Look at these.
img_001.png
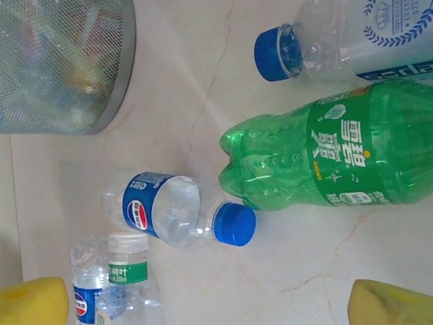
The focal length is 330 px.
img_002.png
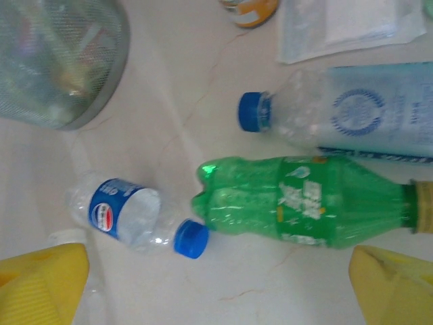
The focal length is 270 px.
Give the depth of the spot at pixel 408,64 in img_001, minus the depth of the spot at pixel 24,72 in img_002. -11.2 centimetres
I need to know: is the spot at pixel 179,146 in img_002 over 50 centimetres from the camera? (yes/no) No
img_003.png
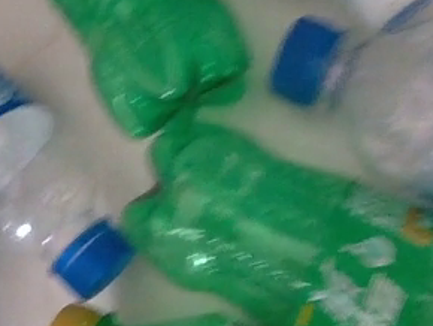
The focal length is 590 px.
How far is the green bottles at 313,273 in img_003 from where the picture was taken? 18.3 centimetres
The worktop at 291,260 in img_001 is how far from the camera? 24.2 centimetres
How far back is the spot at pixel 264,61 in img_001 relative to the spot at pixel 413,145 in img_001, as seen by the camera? 6.2 centimetres
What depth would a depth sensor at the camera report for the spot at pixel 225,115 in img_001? 28.7 centimetres
